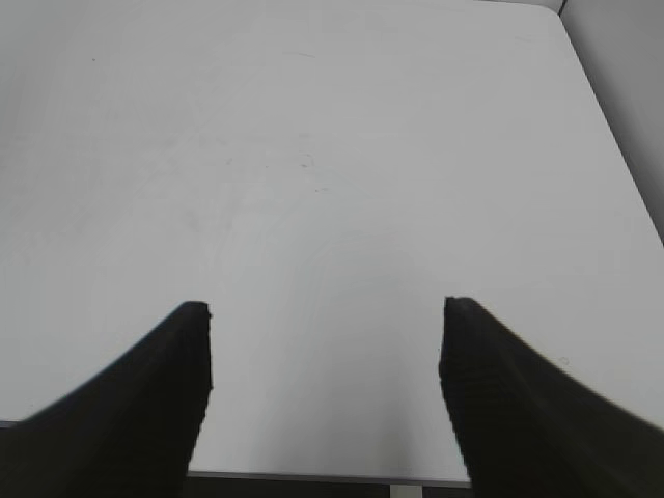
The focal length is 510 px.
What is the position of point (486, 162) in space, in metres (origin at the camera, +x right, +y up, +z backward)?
(0.145, 0.064, -0.487)

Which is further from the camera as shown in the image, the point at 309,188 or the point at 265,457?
the point at 309,188

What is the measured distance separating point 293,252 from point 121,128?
0.723 ft

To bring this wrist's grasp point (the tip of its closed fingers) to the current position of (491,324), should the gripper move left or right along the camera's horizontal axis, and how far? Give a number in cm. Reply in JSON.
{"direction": "right", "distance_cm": 3.3}

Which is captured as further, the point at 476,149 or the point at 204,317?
the point at 476,149

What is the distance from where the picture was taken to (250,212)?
436 mm

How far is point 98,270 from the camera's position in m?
0.39

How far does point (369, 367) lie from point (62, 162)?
1.075 ft

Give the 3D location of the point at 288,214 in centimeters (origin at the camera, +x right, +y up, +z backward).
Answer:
(-3.9, 1.3, -43.7)

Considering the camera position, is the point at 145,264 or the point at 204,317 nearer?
the point at 204,317

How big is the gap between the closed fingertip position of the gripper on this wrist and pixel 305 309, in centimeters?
26.3

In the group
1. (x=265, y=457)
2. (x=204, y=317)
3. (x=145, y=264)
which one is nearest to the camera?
(x=204, y=317)

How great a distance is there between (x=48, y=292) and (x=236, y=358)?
151 mm

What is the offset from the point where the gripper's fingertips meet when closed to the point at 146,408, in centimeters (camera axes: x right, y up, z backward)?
(-2.9, -0.3, 3.9)

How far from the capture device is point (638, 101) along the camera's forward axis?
0.53 metres

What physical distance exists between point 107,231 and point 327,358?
20.8cm

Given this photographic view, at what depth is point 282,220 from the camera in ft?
1.42

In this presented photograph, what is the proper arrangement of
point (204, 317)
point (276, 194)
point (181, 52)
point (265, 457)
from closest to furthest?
point (204, 317) → point (265, 457) → point (276, 194) → point (181, 52)

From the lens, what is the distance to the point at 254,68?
0.56 meters

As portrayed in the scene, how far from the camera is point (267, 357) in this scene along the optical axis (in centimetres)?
35.6

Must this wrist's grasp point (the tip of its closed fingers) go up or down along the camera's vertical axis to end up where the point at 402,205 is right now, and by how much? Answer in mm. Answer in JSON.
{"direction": "up", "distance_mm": 47}

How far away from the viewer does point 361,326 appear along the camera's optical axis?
374 mm

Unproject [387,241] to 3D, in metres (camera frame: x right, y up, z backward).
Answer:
(0.044, -0.009, -0.424)

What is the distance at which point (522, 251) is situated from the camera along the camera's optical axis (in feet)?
1.39

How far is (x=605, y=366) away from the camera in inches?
14.40

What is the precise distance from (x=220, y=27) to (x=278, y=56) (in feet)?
0.29

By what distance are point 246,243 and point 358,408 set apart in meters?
0.16
